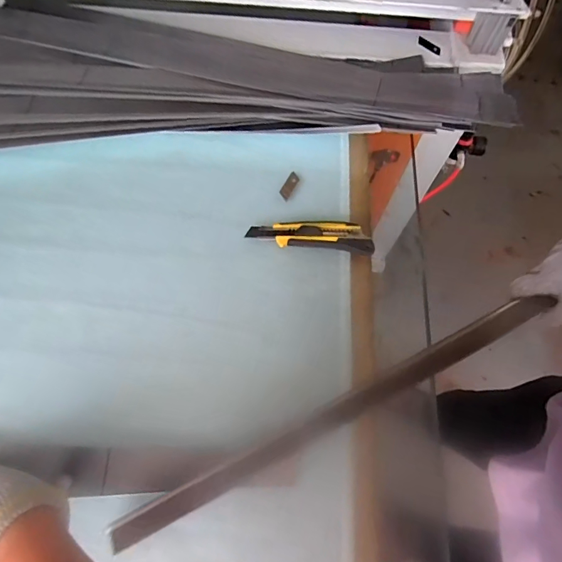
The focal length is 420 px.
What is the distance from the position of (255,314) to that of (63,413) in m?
0.25

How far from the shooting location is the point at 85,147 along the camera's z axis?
1.973 ft

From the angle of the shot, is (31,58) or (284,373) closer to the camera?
(284,373)

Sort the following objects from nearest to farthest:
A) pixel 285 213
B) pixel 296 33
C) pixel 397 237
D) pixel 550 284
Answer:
pixel 550 284 < pixel 285 213 < pixel 296 33 < pixel 397 237

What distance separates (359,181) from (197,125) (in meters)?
0.25

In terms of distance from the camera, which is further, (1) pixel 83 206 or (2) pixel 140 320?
(1) pixel 83 206

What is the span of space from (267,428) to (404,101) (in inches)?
18.62

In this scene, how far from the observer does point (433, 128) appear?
1.950ft

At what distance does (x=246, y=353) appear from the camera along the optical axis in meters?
0.51

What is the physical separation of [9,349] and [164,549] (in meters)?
0.29

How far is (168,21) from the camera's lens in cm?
68.0

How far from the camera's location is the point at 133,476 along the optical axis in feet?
1.45

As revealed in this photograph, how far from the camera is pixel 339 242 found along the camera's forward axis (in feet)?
1.78

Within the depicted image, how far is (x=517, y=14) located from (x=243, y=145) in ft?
1.48

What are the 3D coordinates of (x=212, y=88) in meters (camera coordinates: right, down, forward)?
(-0.101, -0.284, 0.618)

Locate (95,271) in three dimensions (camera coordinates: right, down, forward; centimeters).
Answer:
(-24.5, -1.3, 55.1)

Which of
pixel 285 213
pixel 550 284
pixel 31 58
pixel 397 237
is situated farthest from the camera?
pixel 397 237

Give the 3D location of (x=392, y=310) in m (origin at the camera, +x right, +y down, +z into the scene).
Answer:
(0.364, 0.097, 1.359)

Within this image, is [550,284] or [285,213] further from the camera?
[285,213]

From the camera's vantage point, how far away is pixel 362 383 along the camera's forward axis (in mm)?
472

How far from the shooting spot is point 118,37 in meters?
0.66

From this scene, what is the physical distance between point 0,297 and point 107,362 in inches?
6.76

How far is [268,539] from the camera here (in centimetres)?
43.2
